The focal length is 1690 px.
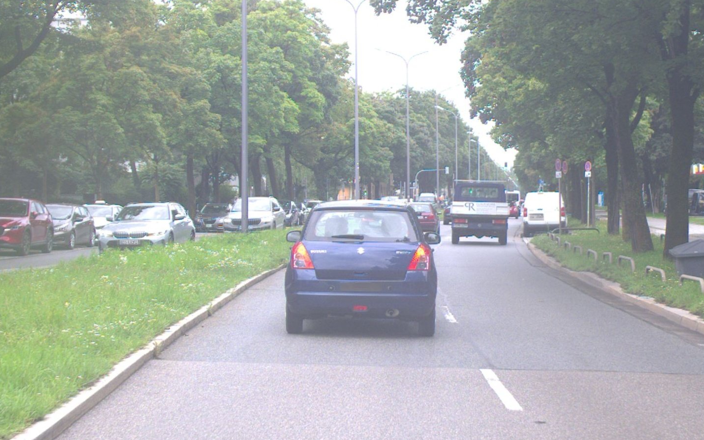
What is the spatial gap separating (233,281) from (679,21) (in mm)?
9847

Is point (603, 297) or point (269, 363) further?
point (603, 297)

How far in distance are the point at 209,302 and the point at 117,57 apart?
155ft

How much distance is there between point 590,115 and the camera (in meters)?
54.7

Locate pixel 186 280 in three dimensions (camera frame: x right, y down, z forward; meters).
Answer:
(-2.46, 0.90, 25.09)

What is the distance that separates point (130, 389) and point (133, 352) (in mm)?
1786

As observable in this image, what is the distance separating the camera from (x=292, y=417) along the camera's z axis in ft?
40.3

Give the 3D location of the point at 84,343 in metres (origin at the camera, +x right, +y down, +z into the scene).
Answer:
(-2.32, 1.06, 14.64)

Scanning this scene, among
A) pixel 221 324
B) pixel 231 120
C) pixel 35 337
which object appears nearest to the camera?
pixel 35 337

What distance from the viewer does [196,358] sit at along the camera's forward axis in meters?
16.6

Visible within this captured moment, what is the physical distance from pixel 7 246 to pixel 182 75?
2601 cm

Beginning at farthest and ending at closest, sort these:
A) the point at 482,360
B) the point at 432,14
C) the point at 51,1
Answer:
1. the point at 51,1
2. the point at 432,14
3. the point at 482,360

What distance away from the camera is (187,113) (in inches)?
2788

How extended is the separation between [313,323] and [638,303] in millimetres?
10681

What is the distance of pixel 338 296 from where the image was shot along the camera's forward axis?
17.7 m

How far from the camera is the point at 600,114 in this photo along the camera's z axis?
178ft

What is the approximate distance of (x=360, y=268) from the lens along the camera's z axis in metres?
17.7

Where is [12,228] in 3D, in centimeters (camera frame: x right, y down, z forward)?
(-971, 24, 4847)

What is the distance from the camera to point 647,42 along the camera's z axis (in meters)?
29.4

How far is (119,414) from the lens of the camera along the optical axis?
40.1 ft

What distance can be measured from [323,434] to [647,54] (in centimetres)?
2157

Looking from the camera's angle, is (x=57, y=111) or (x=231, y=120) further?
(x=231, y=120)

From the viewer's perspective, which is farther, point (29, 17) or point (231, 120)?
point (231, 120)
